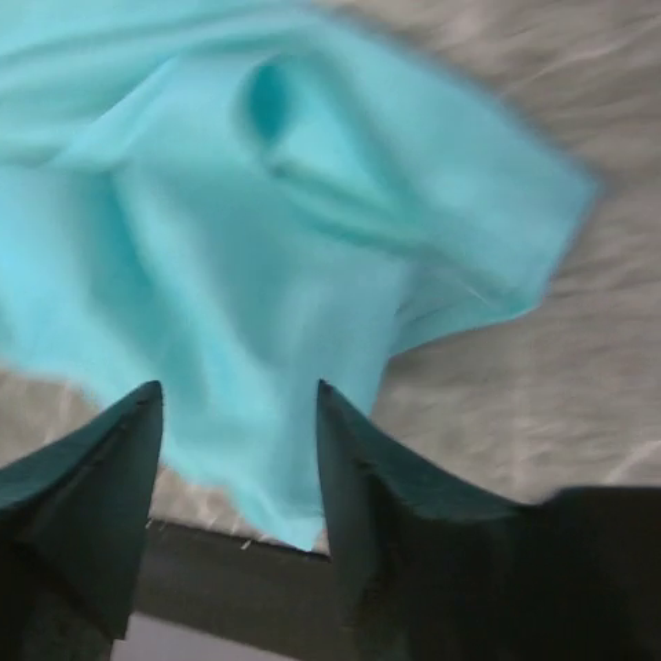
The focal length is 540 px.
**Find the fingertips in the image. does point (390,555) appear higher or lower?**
Lower.

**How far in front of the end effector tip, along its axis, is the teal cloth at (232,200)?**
Approximately 12.4 centimetres.

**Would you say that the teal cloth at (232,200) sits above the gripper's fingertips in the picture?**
Yes.

